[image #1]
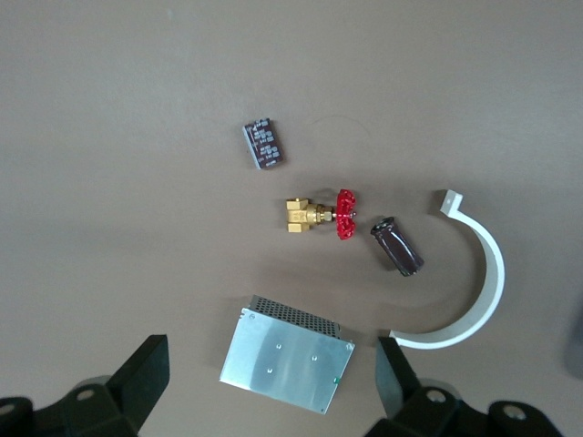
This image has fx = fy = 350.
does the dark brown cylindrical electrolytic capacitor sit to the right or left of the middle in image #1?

Right

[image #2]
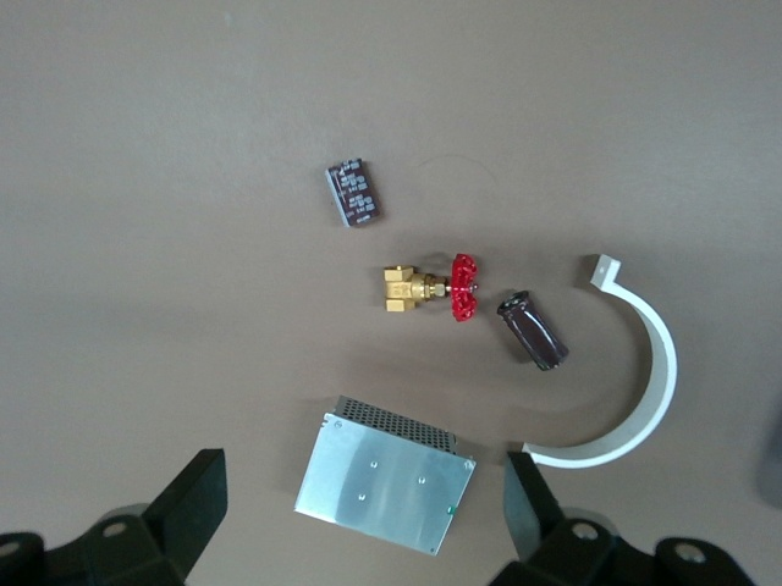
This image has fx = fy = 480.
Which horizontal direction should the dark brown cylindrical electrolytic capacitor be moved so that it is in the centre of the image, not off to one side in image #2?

Left

